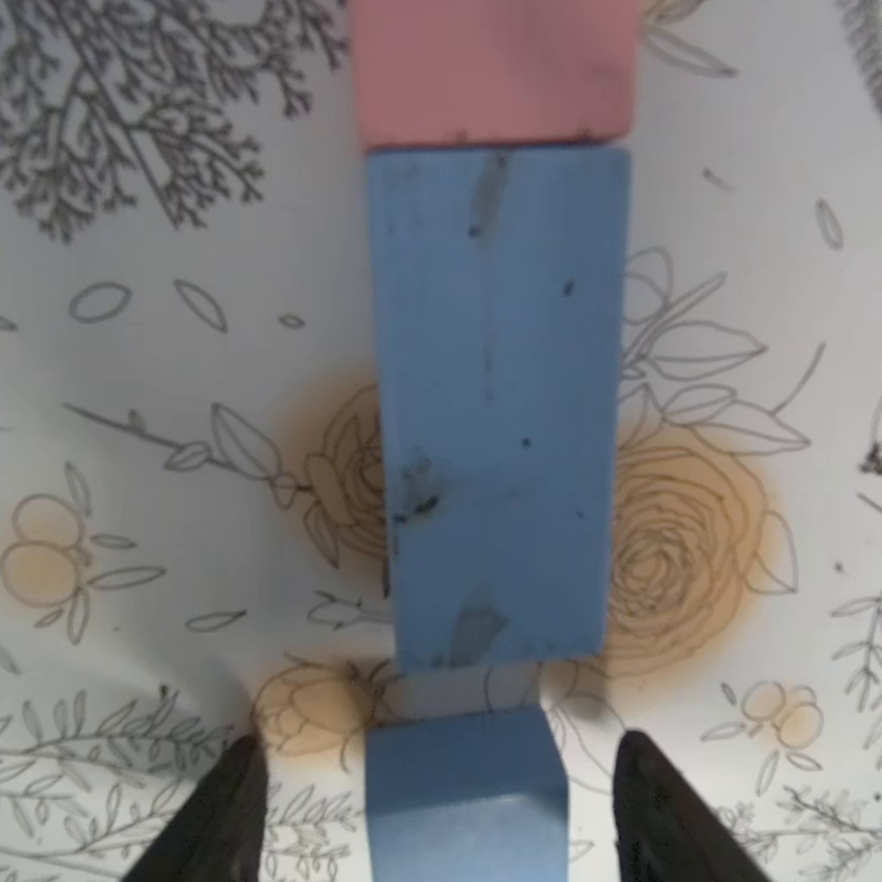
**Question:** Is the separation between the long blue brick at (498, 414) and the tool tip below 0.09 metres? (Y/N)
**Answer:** Y.

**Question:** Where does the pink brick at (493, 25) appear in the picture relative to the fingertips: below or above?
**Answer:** Above.

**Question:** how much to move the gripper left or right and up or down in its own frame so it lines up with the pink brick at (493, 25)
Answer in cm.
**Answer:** 0.6 centimetres to the right; 9.5 centimetres up.

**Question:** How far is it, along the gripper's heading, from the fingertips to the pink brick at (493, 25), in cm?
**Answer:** 0.6 centimetres.

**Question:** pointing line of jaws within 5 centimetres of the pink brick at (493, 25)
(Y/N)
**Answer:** N.

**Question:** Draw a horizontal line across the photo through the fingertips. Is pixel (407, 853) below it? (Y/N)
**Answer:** Y.

